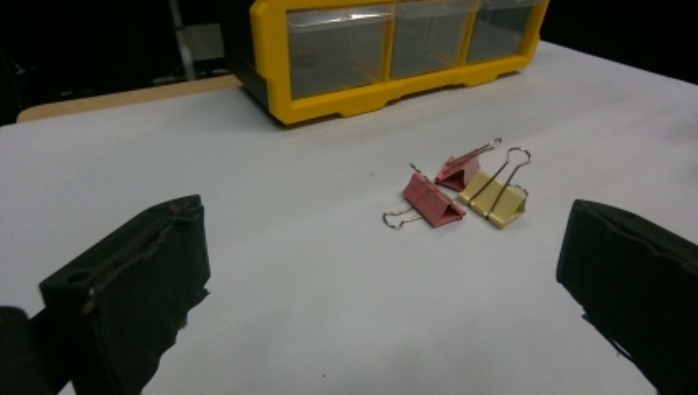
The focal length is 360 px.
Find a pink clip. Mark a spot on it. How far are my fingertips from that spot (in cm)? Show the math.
Where the fingertips would meet: pixel (379, 221), depth ≈ 11.4 cm
Pink clip: pixel (432, 201), depth ≈ 25.7 cm
Ahead = object depth − fingertip depth = 25.7 − 11.4 = 14.3 cm
Right of the fingertips ≈ 5.0 cm
Down from the fingertips ≈ -0.5 cm
Total distance = √(ahead² + right² + down²) = √(14.3² + 5.0² + (-0.5)²) = 15.2 cm
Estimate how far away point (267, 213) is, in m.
0.263
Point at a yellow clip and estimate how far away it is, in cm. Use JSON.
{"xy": [493, 199], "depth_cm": 26.2}
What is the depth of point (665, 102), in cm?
45.8
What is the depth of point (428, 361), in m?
0.184
